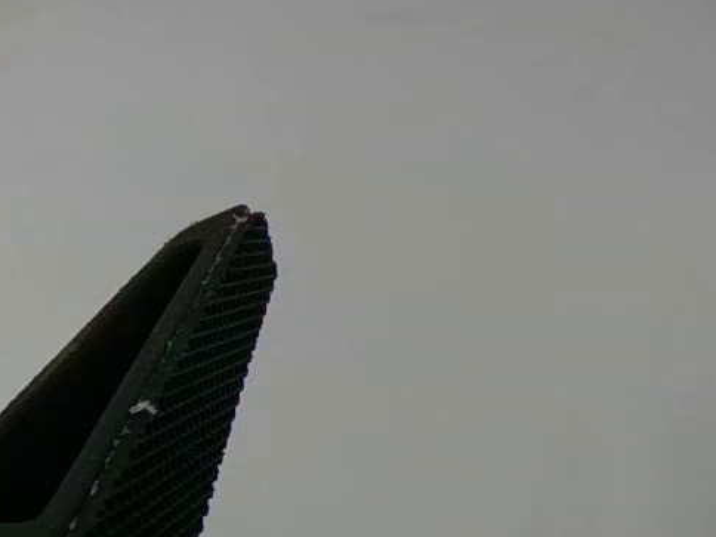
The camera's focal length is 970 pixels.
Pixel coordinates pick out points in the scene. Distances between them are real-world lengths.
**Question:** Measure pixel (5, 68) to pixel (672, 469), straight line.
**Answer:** ~30.9 centimetres

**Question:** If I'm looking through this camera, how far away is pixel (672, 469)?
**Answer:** ~24.5 centimetres

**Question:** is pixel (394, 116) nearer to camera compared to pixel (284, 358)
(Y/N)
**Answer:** N

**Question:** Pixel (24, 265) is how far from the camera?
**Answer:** ~32.6 centimetres

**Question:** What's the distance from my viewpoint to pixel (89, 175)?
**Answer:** ~36.1 centimetres

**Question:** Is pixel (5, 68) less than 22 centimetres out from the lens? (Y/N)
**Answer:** N

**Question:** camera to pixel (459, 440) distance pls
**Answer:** ~25.9 centimetres

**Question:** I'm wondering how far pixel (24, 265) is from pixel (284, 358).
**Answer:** ~9.4 centimetres

